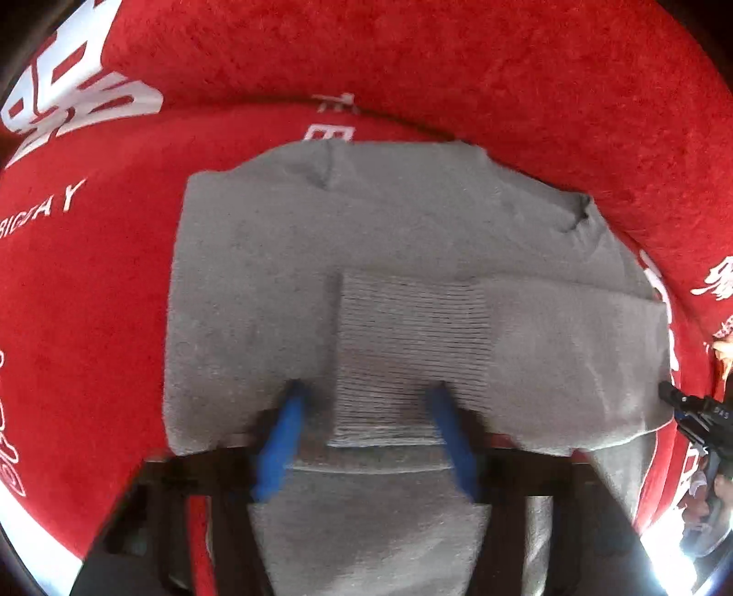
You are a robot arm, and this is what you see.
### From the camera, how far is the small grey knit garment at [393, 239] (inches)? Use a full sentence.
From where the picture was taken, the small grey knit garment at [393, 239] is about 5.9 in away.

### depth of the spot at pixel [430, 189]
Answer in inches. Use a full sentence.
Seen from the camera, the spot at pixel [430, 189] lies at a depth of 6.4 in.

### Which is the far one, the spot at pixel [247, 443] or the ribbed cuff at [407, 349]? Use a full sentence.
Comparing the spot at pixel [247, 443] with the ribbed cuff at [407, 349], the object at greater depth is the ribbed cuff at [407, 349].

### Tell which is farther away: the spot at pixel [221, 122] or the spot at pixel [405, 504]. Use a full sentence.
Of the spot at pixel [221, 122] and the spot at pixel [405, 504], the more remote from the camera is the spot at pixel [221, 122].

